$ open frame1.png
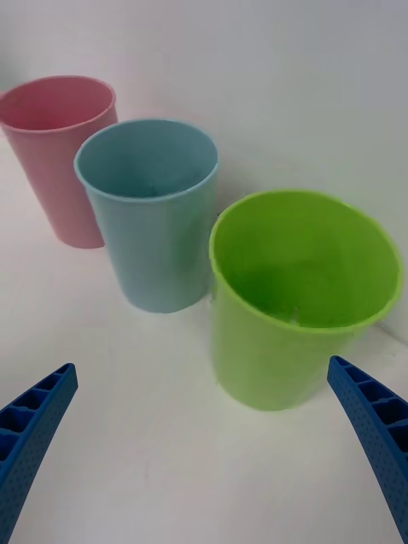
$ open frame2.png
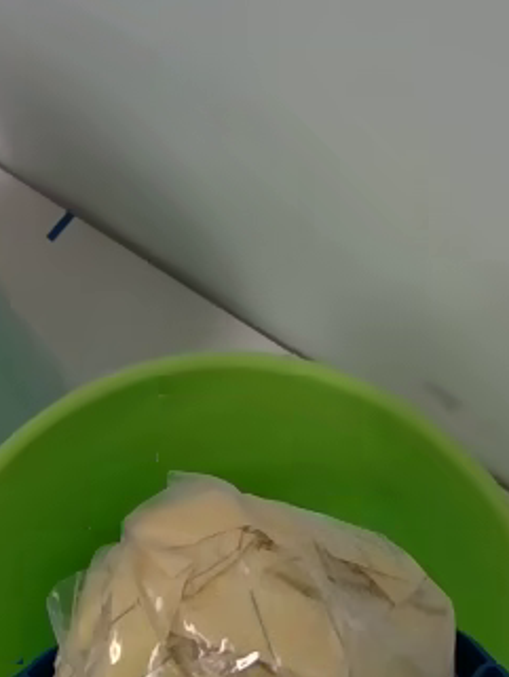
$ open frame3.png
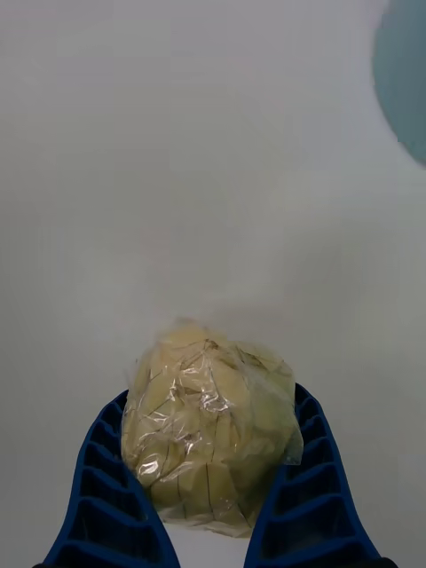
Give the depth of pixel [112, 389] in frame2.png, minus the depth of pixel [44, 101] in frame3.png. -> 0.045 metres
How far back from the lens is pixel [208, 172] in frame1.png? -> 0.425 metres
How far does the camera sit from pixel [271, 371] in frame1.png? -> 0.320 metres
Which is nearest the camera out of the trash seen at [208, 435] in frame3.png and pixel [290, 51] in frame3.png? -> The trash seen at [208, 435] in frame3.png
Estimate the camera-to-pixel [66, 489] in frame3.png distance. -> 0.184 metres
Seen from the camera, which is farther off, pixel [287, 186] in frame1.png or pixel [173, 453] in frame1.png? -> Pixel [287, 186] in frame1.png
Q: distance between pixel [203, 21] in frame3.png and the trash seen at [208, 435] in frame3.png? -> 0.215 metres
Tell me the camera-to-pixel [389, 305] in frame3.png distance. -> 0.195 metres
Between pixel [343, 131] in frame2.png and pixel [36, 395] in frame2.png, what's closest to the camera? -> Pixel [343, 131] in frame2.png
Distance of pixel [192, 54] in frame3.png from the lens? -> 0.194 metres
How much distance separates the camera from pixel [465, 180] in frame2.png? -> 0.280 metres
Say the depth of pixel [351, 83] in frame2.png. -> 0.277 metres
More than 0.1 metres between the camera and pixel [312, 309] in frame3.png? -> Yep
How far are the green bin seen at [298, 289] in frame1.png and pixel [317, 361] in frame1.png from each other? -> 0.170 metres
